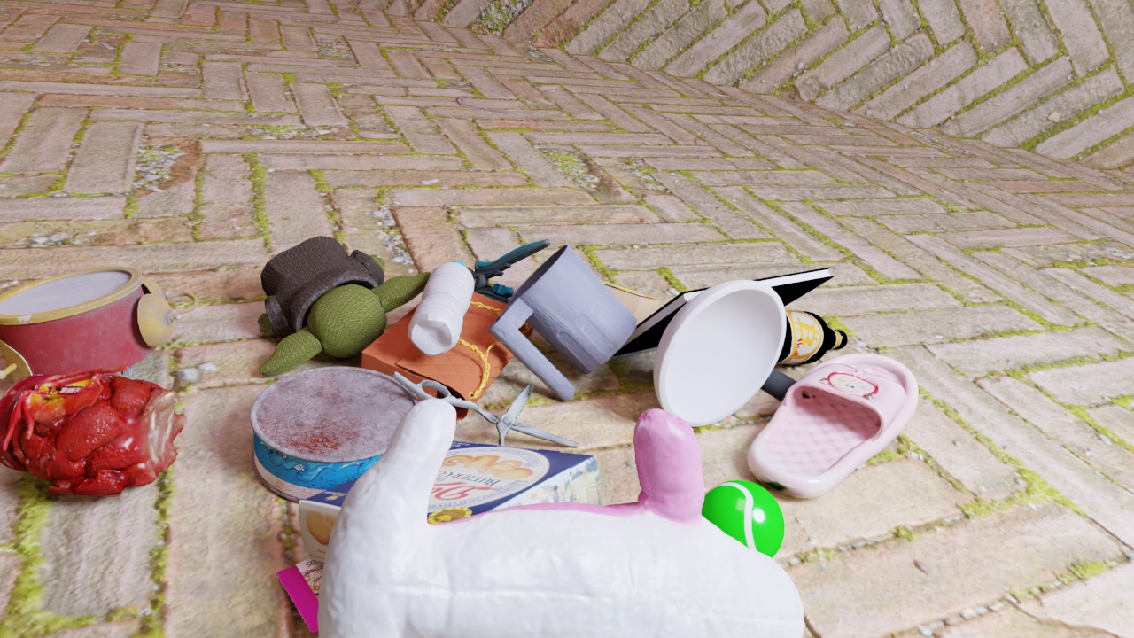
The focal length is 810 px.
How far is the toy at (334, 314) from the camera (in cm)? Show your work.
Edges: (261, 277), (429, 277)
Actual size ≈ 16.6 cm
Size in pixels = 429 - 261 = 168 px
Distance from the camera = focal length * actual size / size in pixels = 810 * 16.6 / 168 = 80.0 cm
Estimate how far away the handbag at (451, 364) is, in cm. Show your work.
Edges: (361, 354), (512, 354)
Actual size ≈ 14.7 cm
Size in pixels = 512 - 361 = 151 px
Distance from the camera = focal length * actual size / size in pixels = 810 * 14.7 / 151 = 78.9 cm
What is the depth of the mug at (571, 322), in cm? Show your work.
Edges: (523, 364), (603, 283)
Actual size ≈ 11.1 cm
Size in pixels = sqrt((603 - 523)^2 + (364 - 283)^2) = 114 px
Distance from the camera = focal length * actual size / size in pixels = 810 * 11.1 / 114 = 78.9 cm
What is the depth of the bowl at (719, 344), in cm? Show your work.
Edges: (718, 284), (718, 422)
Actual size ≈ 12.8 cm
Size in pixels = 422 - 284 = 138 px
Distance from the camera = focal length * actual size / size in pixels = 810 * 12.8 / 138 = 75.1 cm
